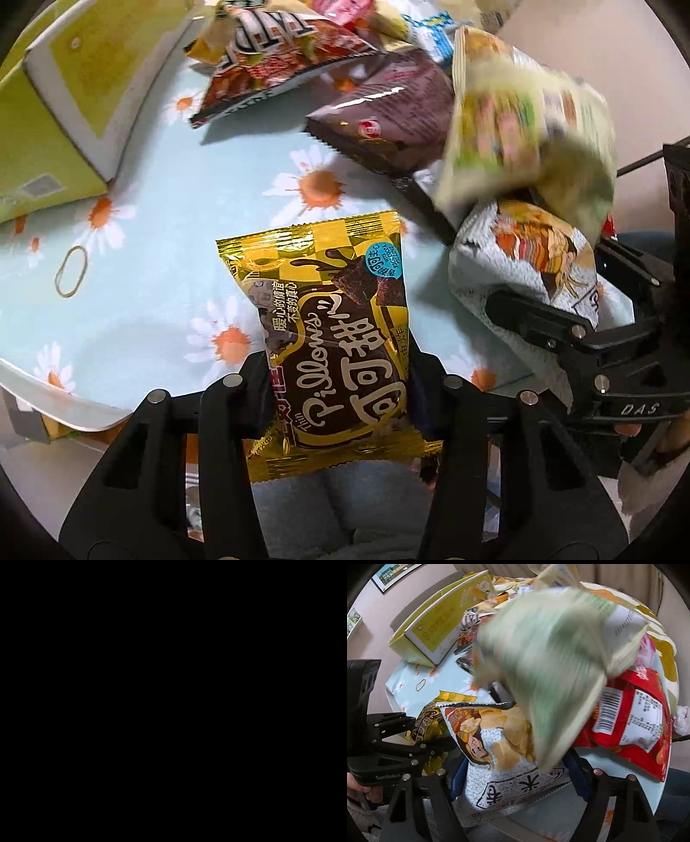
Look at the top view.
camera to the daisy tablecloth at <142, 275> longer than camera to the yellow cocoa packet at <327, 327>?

yes

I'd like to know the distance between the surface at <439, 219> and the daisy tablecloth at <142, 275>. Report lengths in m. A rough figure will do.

0.18

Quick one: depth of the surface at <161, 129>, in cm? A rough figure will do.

14

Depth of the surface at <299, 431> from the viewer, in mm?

82

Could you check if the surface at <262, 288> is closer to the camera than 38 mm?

no

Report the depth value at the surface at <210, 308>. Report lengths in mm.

126

